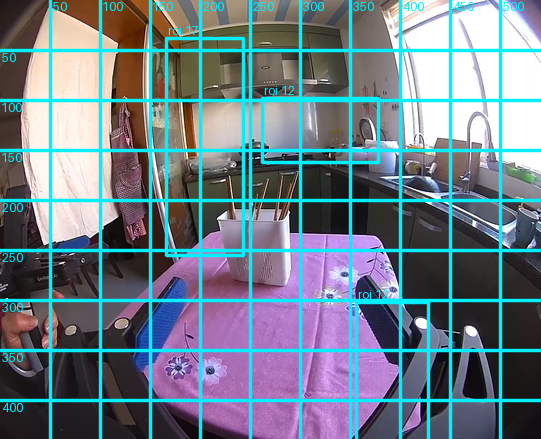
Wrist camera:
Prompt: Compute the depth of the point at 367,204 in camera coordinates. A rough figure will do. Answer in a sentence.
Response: The z-distance from the camera to the point at 367,204 is 1.11 metres.

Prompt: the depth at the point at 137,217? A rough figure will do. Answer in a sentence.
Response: From the lens, the point at 137,217 is about 1.26 metres away.

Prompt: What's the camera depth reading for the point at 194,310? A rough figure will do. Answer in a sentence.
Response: The point at 194,310 lies at roughly 0.39 metres from the camera.

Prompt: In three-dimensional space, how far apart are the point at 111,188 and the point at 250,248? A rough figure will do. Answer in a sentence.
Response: The point at 111,188 and the point at 250,248 sit about 1.29 metres from each other.

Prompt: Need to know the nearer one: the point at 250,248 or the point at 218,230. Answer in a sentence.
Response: Between the point at 250,248 and the point at 218,230, the one more in the foreground is the point at 250,248.

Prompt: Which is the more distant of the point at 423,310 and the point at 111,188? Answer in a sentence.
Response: Ranking the point at 423,310 and the point at 111,188 by depth, the farther comes out as the point at 111,188.

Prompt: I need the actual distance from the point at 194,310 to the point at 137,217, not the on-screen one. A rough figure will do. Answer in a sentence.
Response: Taking depth into account, the point at 194,310 and the point at 137,217 are 1.19 metres apart.

